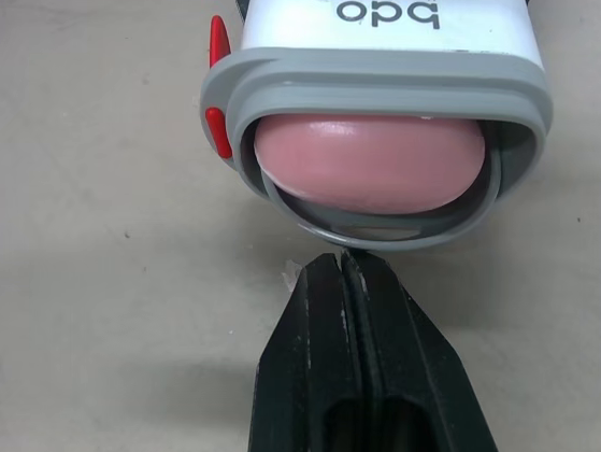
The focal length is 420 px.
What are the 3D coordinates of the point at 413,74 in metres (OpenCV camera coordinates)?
(0.020, -0.027, 0.074)

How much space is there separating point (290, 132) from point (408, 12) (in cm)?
3.5

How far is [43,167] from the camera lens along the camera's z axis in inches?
4.65

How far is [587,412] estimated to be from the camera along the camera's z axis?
9.3 centimetres

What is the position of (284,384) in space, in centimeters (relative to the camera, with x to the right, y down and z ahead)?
(-0.2, 2.3, 6.2)

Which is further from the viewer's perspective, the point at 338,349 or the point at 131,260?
the point at 131,260

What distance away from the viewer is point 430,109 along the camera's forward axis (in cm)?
7.3

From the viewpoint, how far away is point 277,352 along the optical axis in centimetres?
6.8

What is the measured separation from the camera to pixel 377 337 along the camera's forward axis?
2.55 inches

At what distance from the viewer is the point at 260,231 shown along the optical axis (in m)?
0.110

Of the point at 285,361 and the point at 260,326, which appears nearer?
the point at 285,361

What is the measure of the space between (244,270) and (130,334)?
31 millimetres

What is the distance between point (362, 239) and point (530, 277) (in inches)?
1.89

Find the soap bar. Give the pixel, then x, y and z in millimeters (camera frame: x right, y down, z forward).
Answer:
[370, 163], at (13, -11, 76)

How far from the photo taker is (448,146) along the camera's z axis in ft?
0.251

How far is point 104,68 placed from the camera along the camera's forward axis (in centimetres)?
13.0

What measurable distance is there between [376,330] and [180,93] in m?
0.095

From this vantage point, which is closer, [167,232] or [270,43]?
[270,43]
